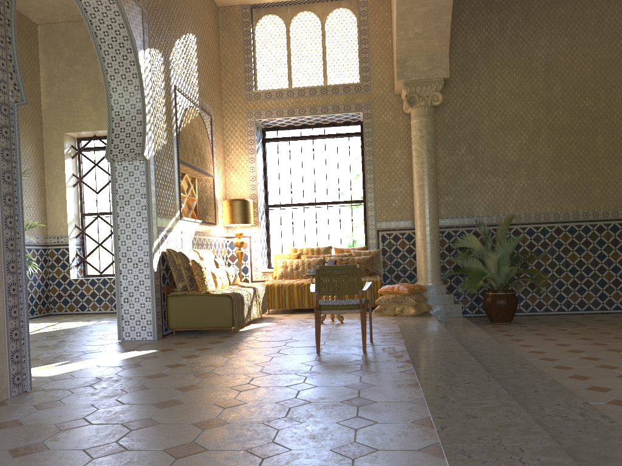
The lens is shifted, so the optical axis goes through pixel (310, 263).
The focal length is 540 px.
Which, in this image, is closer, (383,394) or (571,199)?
(383,394)

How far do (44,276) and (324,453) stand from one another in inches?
518

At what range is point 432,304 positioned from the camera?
12525 millimetres

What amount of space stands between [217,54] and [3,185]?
9.57m

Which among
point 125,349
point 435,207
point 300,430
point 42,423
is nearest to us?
point 300,430

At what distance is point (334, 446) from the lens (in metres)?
3.78

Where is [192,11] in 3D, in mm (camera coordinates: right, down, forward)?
(-2638, -5614, 12008)

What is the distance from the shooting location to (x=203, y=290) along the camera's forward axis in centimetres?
964

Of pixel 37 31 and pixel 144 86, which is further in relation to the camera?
pixel 37 31

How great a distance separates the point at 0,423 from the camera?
468cm

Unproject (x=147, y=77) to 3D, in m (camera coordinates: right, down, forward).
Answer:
(-2.85, -3.23, 9.35)

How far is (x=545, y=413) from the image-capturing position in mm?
4933

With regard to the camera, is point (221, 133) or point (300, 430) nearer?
point (300, 430)

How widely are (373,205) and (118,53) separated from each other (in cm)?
710

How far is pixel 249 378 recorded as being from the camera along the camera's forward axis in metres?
6.03

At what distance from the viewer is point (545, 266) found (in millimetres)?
13310

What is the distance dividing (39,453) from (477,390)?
148 inches

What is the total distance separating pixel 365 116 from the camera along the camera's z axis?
13.7 meters

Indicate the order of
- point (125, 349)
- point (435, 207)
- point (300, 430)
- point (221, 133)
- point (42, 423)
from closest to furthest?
point (300, 430), point (42, 423), point (125, 349), point (435, 207), point (221, 133)

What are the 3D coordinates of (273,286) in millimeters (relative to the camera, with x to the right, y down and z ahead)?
(-886, 548, 12763)

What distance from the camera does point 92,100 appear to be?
14567 mm

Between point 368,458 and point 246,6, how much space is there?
43.8ft

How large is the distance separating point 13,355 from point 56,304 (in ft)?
32.7
